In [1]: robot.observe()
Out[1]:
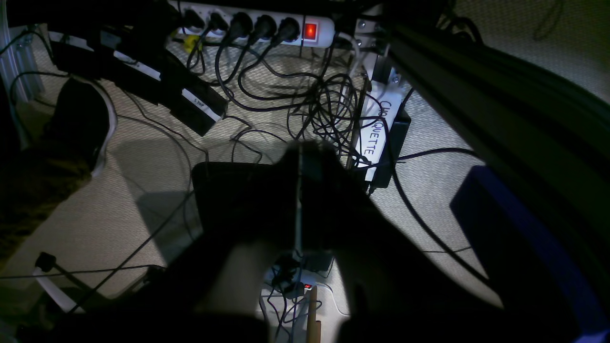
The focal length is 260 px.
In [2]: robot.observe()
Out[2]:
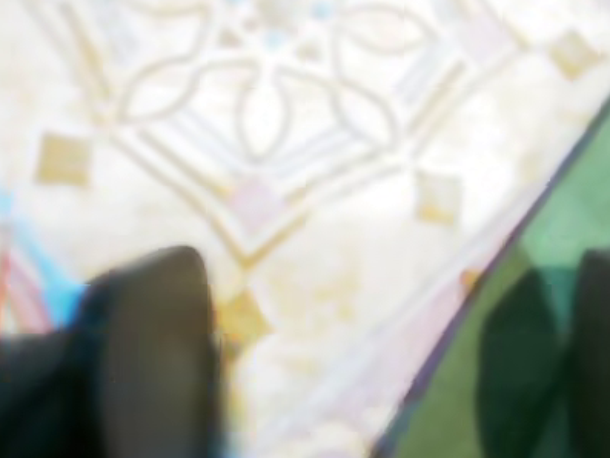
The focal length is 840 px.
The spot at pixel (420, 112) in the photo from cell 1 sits 68 centimetres from the camera.
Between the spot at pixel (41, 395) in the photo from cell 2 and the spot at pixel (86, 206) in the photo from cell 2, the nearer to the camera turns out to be the spot at pixel (41, 395) in the photo from cell 2.
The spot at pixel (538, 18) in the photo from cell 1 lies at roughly 55 centimetres from the camera.
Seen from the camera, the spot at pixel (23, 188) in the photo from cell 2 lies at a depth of 12 centimetres.
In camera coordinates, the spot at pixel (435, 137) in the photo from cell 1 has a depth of 72 centimetres.
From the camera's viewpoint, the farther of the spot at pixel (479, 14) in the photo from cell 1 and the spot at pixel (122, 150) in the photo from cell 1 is the spot at pixel (122, 150) in the photo from cell 1.
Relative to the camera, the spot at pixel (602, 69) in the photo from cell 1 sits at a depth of 60 centimetres.
